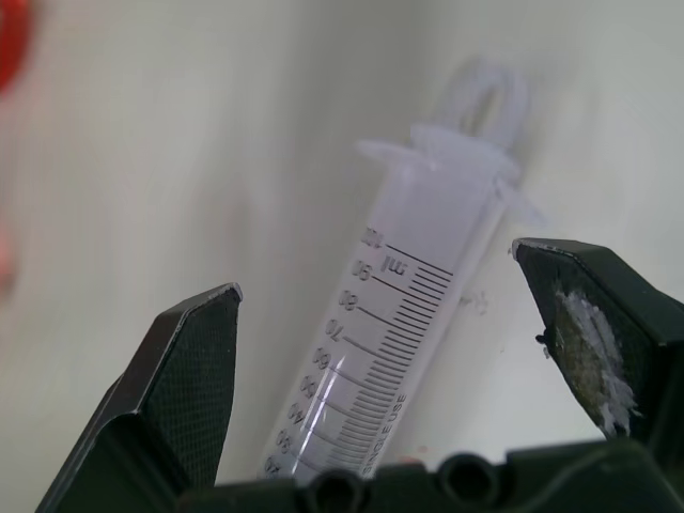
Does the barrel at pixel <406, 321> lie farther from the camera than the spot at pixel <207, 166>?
nope
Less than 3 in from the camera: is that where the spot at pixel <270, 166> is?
nope
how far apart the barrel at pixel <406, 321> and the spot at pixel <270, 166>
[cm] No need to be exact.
approximately 7 cm
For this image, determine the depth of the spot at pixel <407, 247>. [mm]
approximately 118 mm
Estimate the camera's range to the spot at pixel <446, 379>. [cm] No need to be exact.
approximately 14 cm
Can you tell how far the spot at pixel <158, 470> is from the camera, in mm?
approximately 62 mm
